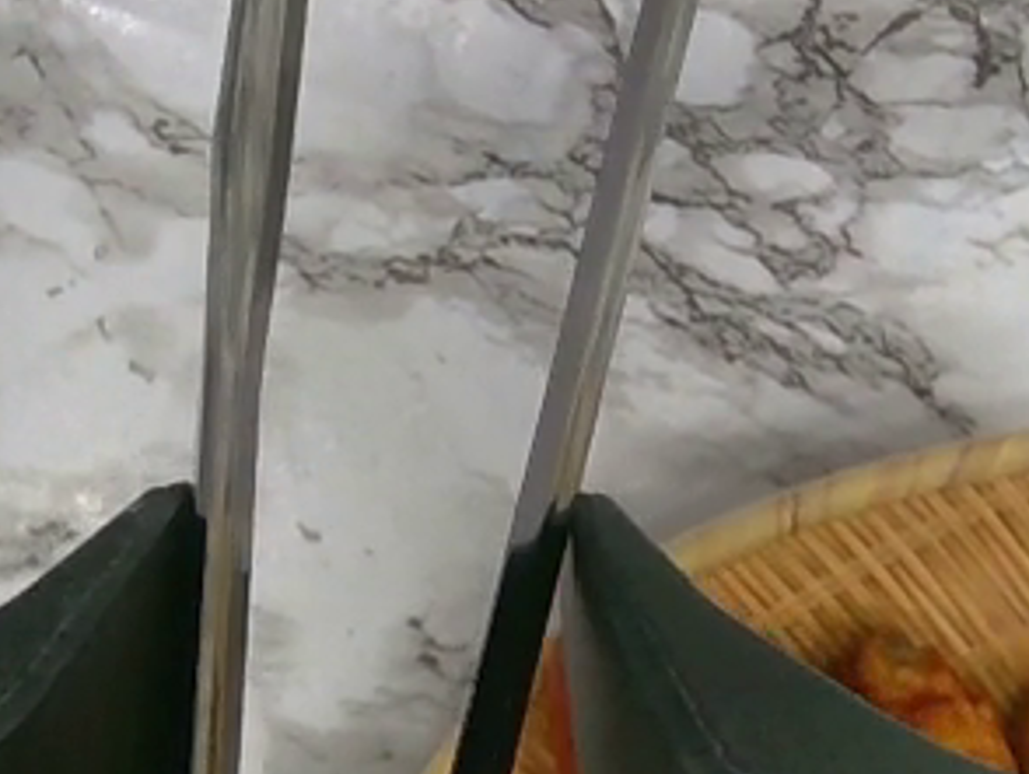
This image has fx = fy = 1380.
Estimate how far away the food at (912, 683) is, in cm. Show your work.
Actual size ≈ 4.0 cm
Opposite edges: (855, 649), (1005, 739)
Size in pixels = √((1005 - 855)² + (739 - 649)²) = 175 px
Distance from the camera = focal length × actual size / size in pixels = 1380 × 4.0 / 175 = 31.5 cm
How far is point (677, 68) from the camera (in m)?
0.30
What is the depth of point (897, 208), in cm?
31.2
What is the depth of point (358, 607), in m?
0.33
